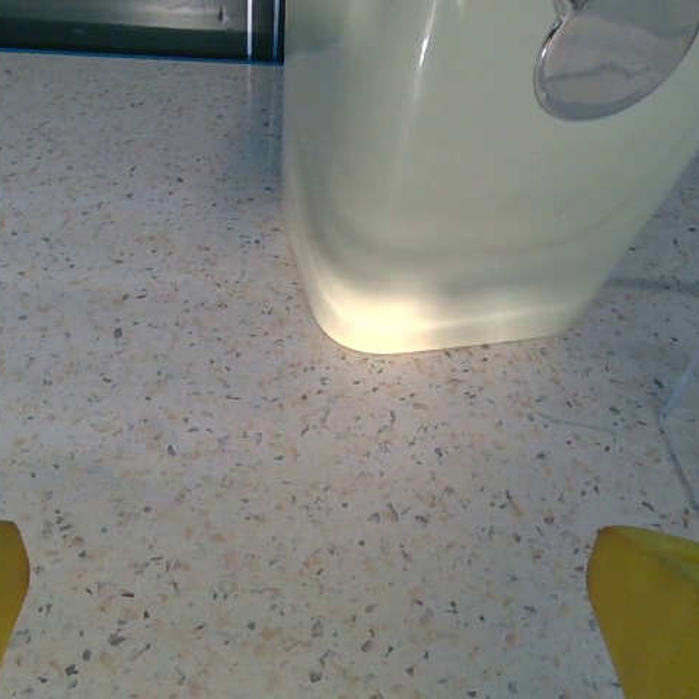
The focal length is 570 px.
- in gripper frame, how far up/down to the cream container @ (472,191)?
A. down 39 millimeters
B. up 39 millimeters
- B
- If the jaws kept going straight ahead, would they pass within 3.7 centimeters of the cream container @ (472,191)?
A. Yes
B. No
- B
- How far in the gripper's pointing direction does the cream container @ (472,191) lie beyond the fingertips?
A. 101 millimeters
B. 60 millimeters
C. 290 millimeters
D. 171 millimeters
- A
